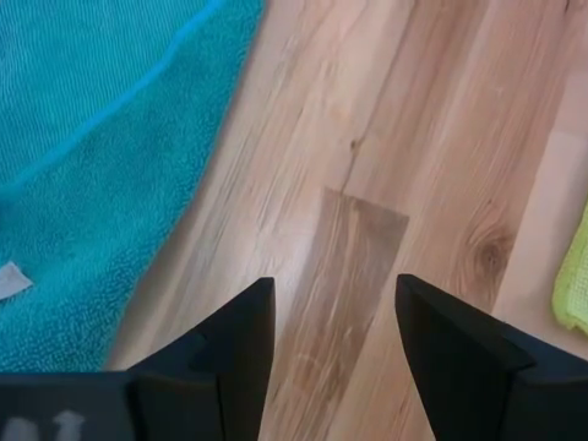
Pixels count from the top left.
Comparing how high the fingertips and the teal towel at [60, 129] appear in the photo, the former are lower.
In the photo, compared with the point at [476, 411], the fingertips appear higher.
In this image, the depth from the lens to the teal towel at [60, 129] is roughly 20.1 cm.
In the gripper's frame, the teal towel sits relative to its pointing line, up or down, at 3.3 cm up.
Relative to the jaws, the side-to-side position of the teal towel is 13.1 cm left.
